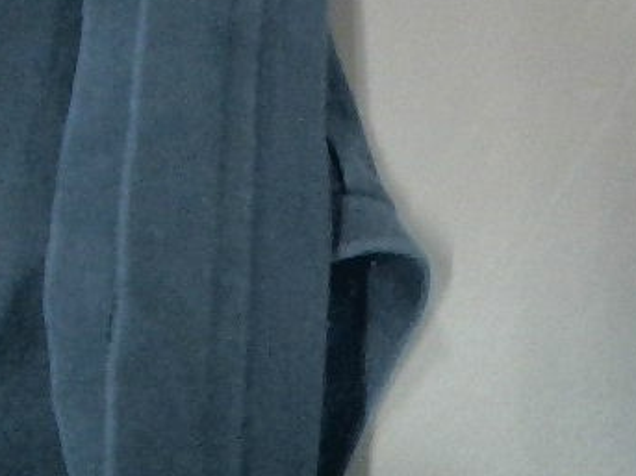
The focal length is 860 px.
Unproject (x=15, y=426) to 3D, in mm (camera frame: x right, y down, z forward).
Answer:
(-55, 35, 156)

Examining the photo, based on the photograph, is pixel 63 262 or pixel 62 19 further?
pixel 62 19

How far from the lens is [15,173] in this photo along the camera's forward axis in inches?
6.78

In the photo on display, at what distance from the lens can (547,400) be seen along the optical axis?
171 mm

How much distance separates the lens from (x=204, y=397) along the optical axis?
0.459 feet

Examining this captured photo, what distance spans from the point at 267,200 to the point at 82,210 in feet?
0.12

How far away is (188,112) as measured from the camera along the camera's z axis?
15.5cm

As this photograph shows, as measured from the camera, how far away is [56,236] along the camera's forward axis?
16.4 cm

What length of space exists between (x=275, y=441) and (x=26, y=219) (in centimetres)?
6.7

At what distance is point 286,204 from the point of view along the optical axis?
0.518ft

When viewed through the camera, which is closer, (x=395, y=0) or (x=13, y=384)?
(x=13, y=384)

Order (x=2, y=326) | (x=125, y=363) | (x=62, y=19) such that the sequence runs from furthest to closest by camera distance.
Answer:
(x=62, y=19) > (x=2, y=326) > (x=125, y=363)

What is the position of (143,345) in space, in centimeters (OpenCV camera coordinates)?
(-2.9, 1.8, 14.0)

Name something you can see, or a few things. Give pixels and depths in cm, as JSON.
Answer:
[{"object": "stitched hem", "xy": [190, 239], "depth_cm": 14.8}]

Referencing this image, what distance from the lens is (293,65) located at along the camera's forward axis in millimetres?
168

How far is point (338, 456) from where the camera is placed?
158mm

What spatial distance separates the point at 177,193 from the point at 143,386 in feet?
0.11

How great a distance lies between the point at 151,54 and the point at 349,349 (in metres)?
0.07
